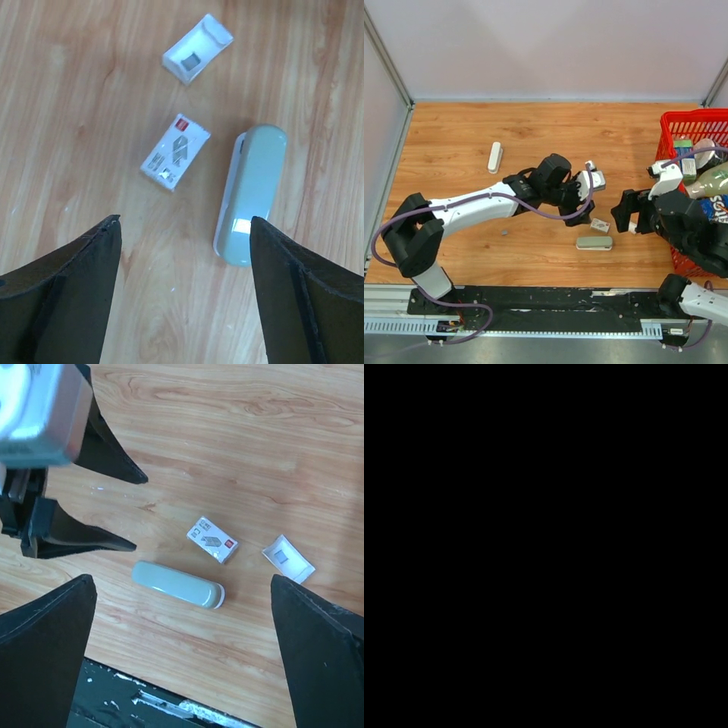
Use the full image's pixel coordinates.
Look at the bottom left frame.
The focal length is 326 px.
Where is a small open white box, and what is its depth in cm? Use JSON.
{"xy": [289, 559], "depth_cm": 36.7}
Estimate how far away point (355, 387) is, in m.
0.39
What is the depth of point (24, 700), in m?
0.09
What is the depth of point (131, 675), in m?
0.39
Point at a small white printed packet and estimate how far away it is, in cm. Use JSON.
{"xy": [213, 540], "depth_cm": 37.5}
